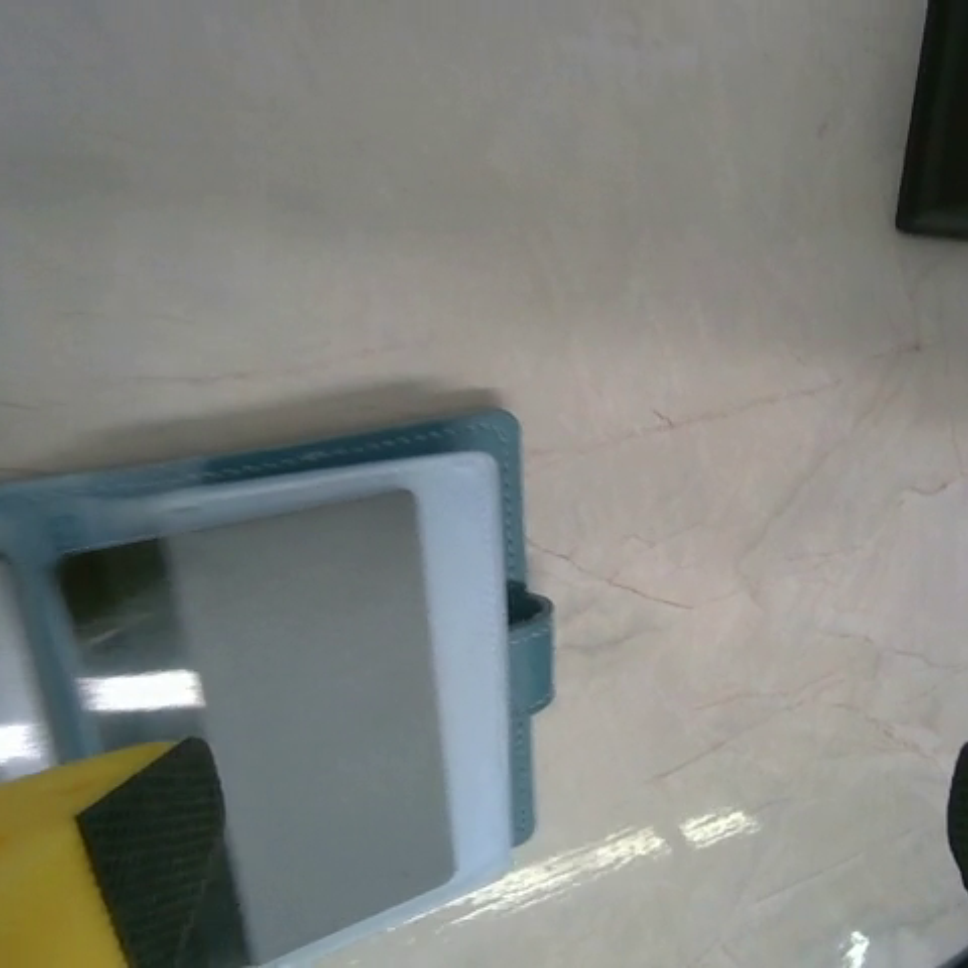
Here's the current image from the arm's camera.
**Question:** To approach the grey credit card @ (307,706) from its side facing toward the gripper, should you come in from the right or left, in the camera's view?
**Answer:** right

**Question:** If this image is rotated 90 degrees clockwise, would the grey credit card @ (307,706) end up above or below the gripper?
**Answer:** above

